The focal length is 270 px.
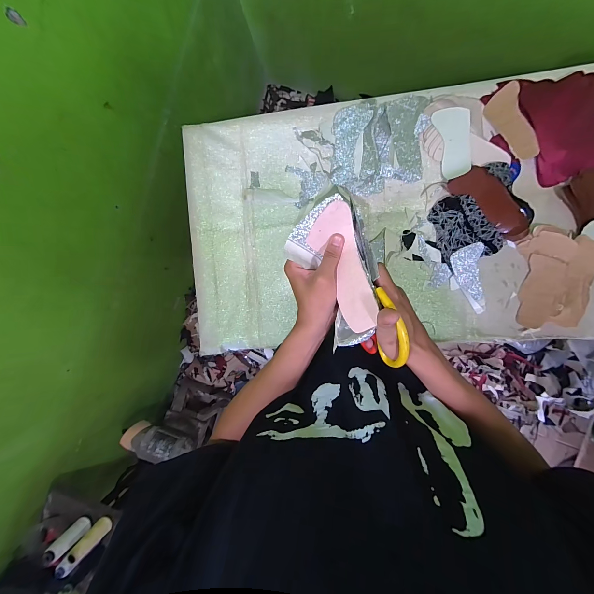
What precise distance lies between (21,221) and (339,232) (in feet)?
2.331

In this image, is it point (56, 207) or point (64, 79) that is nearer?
point (64, 79)

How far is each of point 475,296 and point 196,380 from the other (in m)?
1.434

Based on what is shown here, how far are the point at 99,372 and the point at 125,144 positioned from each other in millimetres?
750

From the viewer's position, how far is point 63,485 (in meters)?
0.896

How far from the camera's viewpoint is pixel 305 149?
692 mm

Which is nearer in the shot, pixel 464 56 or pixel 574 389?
pixel 464 56

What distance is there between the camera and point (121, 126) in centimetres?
73.0

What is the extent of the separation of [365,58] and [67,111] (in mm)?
1118

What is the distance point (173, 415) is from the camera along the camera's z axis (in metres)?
1.195

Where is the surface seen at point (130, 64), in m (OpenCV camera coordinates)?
(-0.419, -0.584, 0.686)

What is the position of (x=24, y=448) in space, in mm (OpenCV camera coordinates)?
(-751, 418, 752)

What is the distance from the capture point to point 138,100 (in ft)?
2.458

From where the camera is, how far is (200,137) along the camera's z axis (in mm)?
712

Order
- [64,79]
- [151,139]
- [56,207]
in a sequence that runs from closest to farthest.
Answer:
[64,79]
[56,207]
[151,139]

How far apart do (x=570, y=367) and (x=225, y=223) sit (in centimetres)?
171.6

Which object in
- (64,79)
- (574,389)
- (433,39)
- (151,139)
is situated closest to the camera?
(64,79)

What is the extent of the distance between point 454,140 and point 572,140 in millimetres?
240

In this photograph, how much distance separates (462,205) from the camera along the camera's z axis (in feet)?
2.076

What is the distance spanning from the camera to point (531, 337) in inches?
25.36

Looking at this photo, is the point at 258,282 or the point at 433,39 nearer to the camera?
the point at 258,282

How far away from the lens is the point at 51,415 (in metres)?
0.811

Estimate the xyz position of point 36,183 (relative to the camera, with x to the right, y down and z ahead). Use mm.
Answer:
(-564, -245, 592)
